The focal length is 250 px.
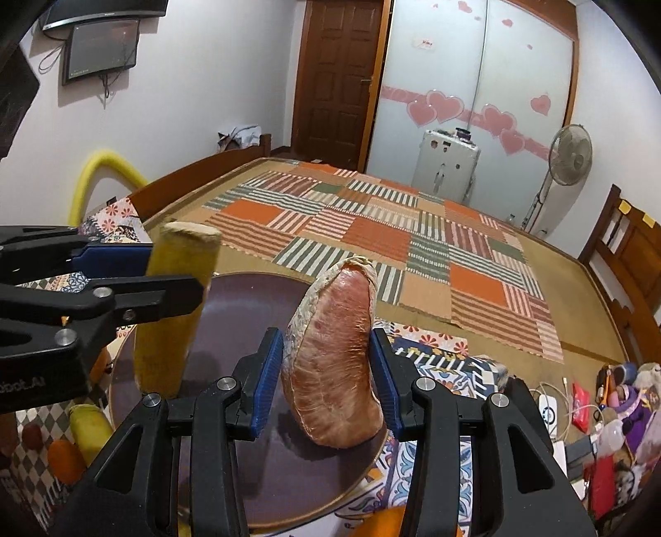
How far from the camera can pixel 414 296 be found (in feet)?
1.75

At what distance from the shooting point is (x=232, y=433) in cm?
6.4

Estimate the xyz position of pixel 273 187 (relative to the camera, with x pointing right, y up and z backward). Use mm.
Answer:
(-185, 327, -911)

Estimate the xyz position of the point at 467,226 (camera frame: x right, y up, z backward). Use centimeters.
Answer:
(56.2, 18.6, -87.0)

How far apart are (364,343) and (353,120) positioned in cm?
259.5

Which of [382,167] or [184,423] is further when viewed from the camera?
[382,167]

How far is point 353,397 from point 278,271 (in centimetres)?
45.7

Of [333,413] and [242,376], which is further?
[333,413]

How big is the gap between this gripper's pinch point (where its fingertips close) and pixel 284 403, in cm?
5.7

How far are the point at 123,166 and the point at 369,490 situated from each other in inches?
58.70

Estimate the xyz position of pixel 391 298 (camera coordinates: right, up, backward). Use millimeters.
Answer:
(143, -51, -521)

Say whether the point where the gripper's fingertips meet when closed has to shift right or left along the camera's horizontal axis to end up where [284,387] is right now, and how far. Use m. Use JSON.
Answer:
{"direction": "left", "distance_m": 0.019}

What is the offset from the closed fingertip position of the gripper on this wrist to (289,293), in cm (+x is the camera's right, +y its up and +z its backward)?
(-2.9, 2.0, -8.5)

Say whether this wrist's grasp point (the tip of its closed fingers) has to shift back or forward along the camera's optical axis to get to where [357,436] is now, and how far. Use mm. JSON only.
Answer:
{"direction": "back", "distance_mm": 18}

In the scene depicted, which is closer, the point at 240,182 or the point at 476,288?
the point at 476,288

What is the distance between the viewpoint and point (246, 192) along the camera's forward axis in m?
0.86

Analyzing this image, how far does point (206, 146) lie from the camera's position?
1519 millimetres

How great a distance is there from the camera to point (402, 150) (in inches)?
67.35

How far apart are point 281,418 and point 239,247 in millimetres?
520

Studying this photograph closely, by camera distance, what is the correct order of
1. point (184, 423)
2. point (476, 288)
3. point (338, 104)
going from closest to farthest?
1. point (184, 423)
2. point (476, 288)
3. point (338, 104)

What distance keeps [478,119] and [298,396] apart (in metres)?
2.03

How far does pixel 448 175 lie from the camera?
1.35m

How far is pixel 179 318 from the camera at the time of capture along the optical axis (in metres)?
0.11

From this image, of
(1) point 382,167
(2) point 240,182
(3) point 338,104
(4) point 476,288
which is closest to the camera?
(4) point 476,288

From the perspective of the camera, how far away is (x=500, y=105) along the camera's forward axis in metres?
1.18

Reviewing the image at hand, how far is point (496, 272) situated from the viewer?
2.134 feet

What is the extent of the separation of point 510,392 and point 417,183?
149.1cm
